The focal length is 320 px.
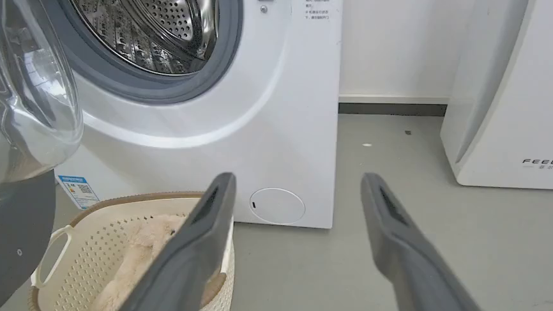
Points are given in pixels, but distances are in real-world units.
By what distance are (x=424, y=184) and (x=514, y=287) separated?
0.293 meters

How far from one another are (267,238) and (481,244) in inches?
17.78

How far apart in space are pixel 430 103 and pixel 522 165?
36.2 cm

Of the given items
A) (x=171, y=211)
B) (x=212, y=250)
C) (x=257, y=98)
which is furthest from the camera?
(x=171, y=211)

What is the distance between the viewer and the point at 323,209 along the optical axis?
62.1 centimetres

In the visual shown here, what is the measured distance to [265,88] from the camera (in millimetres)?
491

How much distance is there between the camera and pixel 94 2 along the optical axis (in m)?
0.627

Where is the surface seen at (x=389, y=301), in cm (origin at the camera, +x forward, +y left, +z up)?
(55.3, -20.6, -26.6)

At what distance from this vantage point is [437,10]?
80.9 cm

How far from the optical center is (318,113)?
0.483m

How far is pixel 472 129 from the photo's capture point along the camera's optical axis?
67.8 cm

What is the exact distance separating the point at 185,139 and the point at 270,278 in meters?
0.313

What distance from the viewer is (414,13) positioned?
826 mm

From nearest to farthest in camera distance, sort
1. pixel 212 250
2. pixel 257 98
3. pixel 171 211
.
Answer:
pixel 212 250 → pixel 257 98 → pixel 171 211

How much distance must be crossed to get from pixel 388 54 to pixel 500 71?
0.366m

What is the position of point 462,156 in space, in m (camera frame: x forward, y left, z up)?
(0.731, -0.446, -0.001)

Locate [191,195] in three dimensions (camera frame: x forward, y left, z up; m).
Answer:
(0.600, 0.160, -0.074)

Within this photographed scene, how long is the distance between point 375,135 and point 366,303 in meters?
0.544

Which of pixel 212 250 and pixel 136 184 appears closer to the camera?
pixel 212 250

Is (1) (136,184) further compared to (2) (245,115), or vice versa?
(1) (136,184)

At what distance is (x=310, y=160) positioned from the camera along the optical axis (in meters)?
0.546

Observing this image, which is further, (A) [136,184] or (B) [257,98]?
(A) [136,184]

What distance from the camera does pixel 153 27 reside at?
78.8 centimetres
